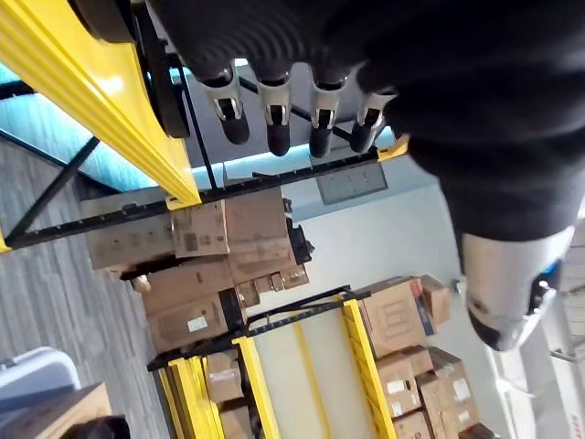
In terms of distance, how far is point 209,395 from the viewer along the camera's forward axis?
5.159 feet

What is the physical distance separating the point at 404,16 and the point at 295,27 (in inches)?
1.07

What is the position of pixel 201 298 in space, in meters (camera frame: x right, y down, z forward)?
(-0.518, 0.333, 1.521)

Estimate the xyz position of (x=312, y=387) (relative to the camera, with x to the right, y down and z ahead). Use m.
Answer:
(0.095, 1.076, 2.036)

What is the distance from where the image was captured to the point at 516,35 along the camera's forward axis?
6.3 centimetres

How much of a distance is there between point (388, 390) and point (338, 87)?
206.9 cm

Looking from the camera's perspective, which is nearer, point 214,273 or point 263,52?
point 263,52

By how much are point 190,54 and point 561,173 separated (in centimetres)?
12.4

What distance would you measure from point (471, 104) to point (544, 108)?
0.018m

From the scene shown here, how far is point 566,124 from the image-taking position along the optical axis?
0.263ft

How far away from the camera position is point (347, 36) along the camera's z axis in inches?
2.89

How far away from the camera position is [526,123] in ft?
0.263

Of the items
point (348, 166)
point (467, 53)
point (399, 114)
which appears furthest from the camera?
point (348, 166)

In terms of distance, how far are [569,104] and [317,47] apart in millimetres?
69

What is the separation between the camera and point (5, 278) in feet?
2.577

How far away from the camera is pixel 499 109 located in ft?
0.260

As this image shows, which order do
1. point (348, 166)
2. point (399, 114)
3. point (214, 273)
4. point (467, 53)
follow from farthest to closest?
1. point (214, 273)
2. point (348, 166)
3. point (399, 114)
4. point (467, 53)

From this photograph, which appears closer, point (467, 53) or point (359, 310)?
point (467, 53)

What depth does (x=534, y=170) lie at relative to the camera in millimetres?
95

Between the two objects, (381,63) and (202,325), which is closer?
(381,63)

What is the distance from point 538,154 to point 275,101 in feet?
0.386

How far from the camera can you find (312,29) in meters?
0.073

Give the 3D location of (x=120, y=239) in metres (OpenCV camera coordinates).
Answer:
(-0.721, 0.012, 1.156)
